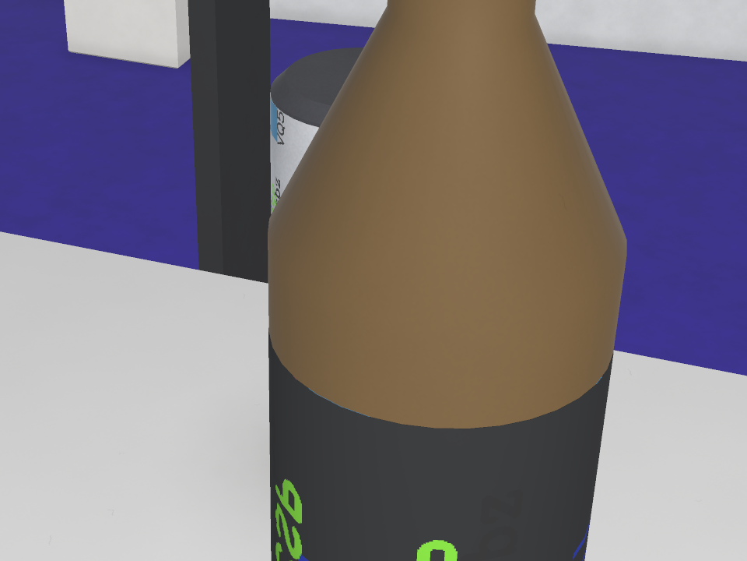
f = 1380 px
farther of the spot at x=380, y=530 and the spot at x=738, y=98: spot at x=738, y=98
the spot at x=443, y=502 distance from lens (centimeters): 25
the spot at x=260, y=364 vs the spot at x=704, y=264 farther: spot at x=704, y=264
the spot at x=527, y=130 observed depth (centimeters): 24
